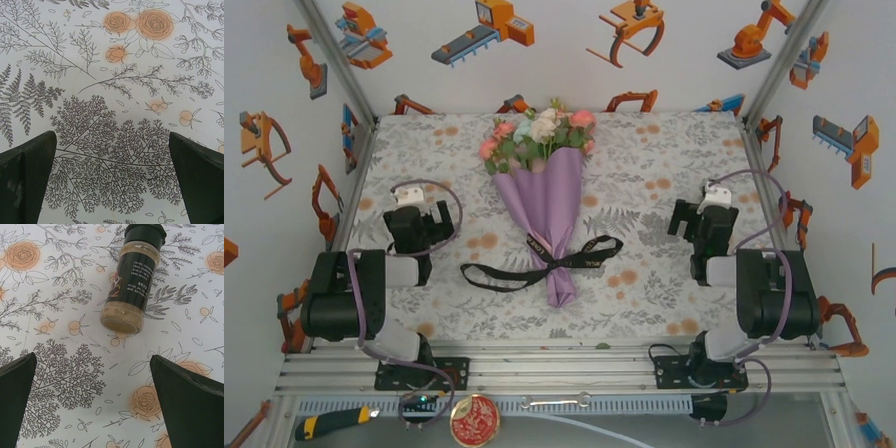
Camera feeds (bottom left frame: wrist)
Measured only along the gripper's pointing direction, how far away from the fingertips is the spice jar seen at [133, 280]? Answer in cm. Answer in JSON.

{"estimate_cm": 5.5}

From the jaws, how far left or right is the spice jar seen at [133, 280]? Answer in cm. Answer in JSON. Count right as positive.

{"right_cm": 3.5}

